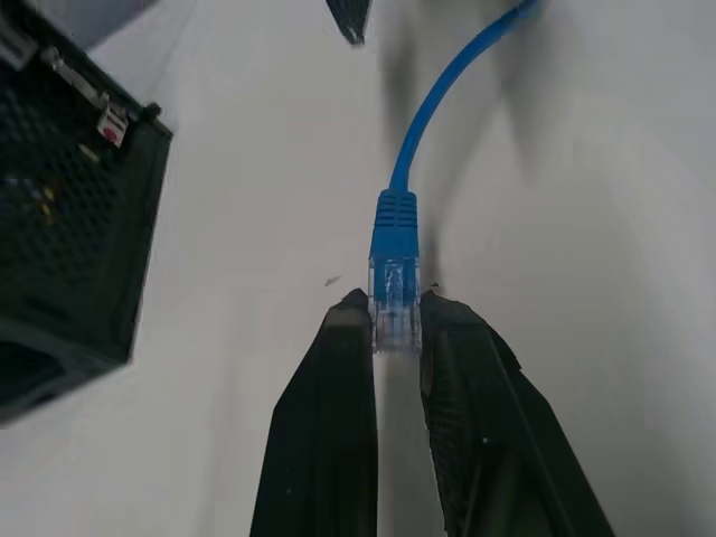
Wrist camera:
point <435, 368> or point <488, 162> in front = point <435, 368>
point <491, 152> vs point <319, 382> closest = point <319, 382>
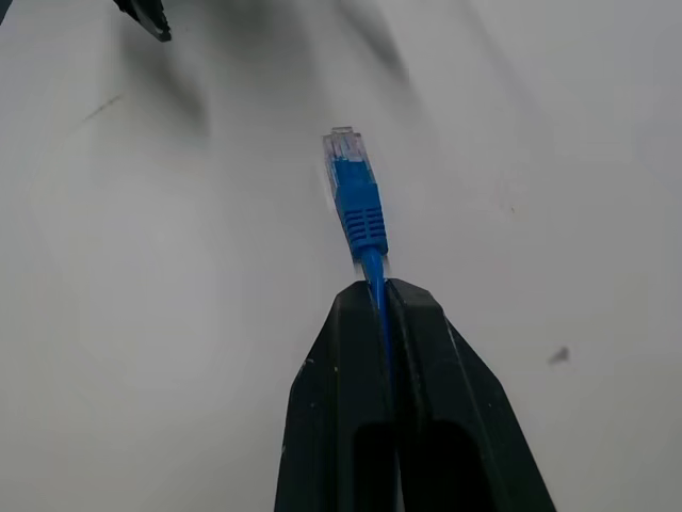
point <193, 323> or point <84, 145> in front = point <193, 323>
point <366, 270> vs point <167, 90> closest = point <366, 270>
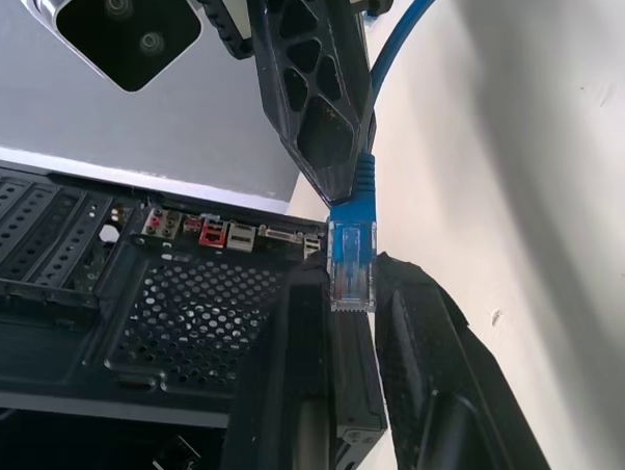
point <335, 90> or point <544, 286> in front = point <335, 90>
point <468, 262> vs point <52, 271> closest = point <468, 262>
